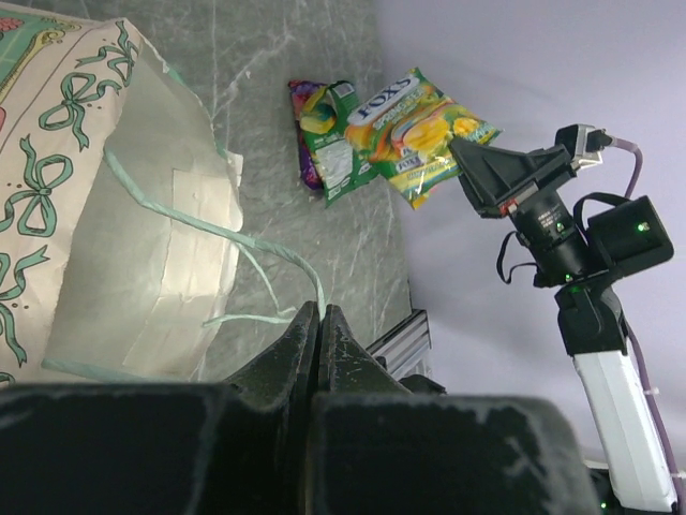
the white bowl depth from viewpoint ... no white bowl in this image
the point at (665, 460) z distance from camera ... 0.447 m
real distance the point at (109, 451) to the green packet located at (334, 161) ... 0.588 m
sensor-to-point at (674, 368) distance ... 0.687 m
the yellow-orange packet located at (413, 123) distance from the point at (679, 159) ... 0.437 m
